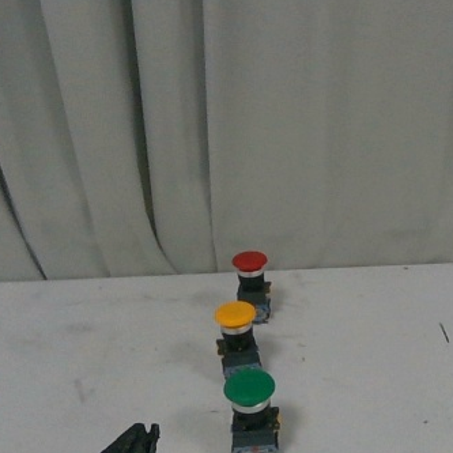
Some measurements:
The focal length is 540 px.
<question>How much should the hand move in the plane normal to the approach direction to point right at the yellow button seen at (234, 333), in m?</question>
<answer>It's 0.076 m to the left and 0.198 m down.</answer>
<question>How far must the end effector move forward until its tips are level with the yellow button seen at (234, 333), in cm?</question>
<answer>Something like 33.4 cm.</answer>
